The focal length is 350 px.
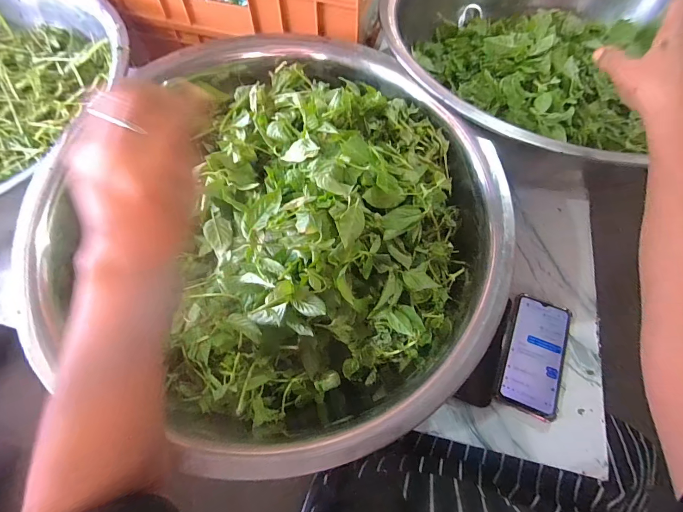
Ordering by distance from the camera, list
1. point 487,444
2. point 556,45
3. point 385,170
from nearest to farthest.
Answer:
point 385,170
point 487,444
point 556,45

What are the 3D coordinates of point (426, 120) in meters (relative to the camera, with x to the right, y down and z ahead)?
(0.119, -0.190, 0.492)

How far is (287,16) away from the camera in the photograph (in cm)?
57.0

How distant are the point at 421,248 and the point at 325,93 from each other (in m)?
0.25

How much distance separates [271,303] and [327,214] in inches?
4.20

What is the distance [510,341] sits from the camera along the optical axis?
1.672 ft

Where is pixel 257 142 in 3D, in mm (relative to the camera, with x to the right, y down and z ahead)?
(-114, -155, 479)

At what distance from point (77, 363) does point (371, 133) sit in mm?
393

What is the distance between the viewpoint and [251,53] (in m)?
0.53

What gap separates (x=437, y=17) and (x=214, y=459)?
877 mm

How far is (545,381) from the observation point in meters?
0.48

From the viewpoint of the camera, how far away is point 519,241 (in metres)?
0.59

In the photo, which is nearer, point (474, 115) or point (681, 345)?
point (681, 345)

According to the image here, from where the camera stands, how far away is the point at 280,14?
56.6 centimetres

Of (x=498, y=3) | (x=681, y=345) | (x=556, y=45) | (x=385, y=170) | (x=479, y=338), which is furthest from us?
(x=498, y=3)

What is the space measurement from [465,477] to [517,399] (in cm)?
12.4

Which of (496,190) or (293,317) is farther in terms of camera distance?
(496,190)

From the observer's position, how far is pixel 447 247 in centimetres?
44.6

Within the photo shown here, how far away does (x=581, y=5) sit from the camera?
28.43 inches

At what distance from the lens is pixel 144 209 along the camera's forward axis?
0.20 m

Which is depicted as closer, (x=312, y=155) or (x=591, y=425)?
(x=312, y=155)

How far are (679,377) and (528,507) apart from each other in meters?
0.29

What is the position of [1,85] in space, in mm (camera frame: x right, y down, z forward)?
(-573, -287, 599)
